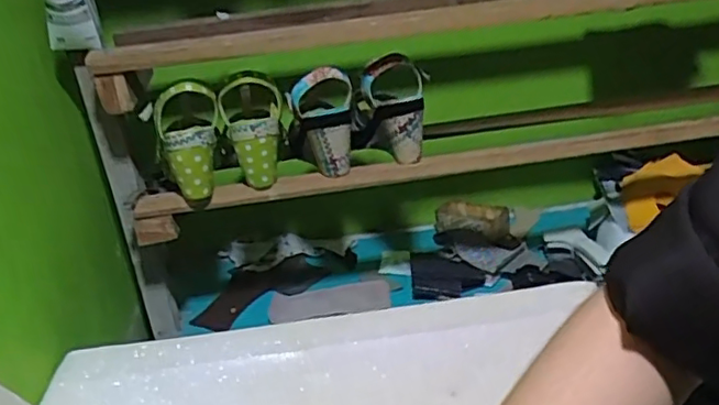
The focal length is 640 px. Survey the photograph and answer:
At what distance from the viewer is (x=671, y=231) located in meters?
0.341

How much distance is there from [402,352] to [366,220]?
53.9 cm

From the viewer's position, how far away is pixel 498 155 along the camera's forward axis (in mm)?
849

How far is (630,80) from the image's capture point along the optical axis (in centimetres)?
115.7

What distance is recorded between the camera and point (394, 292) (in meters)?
1.030

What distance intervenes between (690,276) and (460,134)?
70.9cm

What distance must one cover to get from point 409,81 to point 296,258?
36.1cm

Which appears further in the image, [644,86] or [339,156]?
[644,86]

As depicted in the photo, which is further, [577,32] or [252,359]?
[577,32]

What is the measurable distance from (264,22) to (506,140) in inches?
16.29

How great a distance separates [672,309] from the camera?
1.049 ft

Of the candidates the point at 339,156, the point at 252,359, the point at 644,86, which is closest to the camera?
the point at 252,359

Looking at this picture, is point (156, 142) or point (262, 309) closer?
point (156, 142)

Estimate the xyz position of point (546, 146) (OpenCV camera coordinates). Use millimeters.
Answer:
(250, -74, 860)

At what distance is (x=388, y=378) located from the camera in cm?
65.2

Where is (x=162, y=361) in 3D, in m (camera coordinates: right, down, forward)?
(-0.208, 0.168, 0.679)

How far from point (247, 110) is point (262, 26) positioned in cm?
14.4

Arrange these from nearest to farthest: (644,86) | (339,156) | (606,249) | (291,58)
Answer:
(339,156), (291,58), (606,249), (644,86)

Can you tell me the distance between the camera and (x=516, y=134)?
3.303 feet

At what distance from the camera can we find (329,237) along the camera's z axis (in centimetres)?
120.2

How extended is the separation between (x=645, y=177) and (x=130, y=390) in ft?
2.734

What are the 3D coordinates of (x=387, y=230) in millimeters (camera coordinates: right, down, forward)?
(53, 53, 1223)

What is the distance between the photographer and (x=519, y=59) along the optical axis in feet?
3.674
